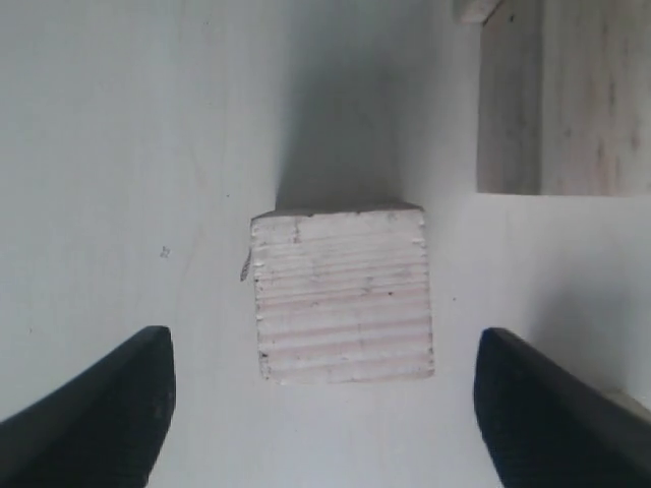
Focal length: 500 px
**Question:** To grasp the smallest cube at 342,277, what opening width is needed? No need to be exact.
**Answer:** Around 5cm.

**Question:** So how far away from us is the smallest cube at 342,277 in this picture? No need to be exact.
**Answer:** Around 14cm.

